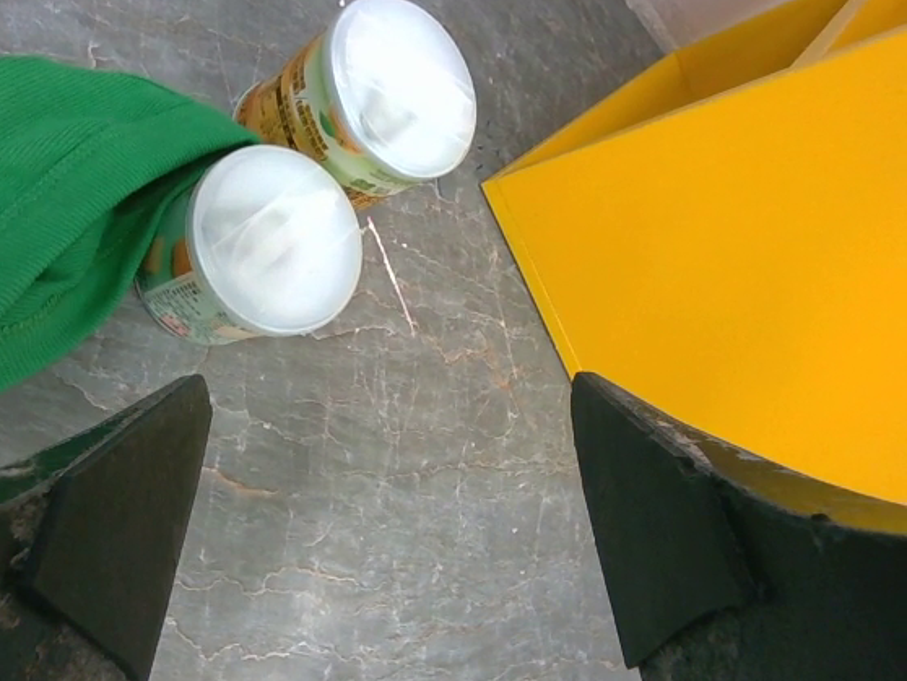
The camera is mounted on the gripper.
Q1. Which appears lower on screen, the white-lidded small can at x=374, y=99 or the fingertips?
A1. the fingertips

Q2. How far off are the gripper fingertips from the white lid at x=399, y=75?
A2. about 0.15 m

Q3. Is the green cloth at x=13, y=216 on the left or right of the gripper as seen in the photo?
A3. left

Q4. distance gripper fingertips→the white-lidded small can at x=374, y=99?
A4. about 0.14 m

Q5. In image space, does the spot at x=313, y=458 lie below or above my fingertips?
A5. below

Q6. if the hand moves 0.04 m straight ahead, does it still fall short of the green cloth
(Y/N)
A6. Y

